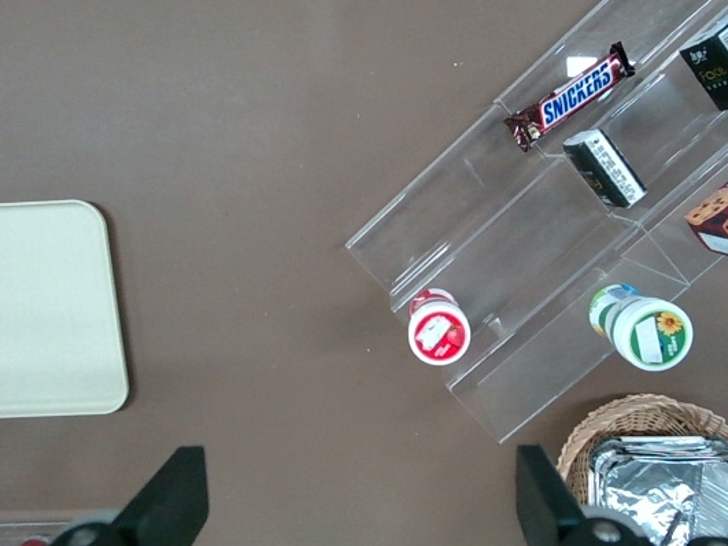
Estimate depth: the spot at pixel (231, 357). approx. 66.5 cm
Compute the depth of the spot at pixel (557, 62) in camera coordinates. approx. 56.9 cm
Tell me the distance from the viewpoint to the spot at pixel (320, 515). approx. 69.3 cm
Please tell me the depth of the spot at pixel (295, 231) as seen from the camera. approx. 63.1 cm
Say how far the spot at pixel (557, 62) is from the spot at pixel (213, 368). approx. 52.5 cm
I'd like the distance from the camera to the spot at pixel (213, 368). approx. 66.9 cm
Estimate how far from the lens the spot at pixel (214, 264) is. approx. 64.6 cm
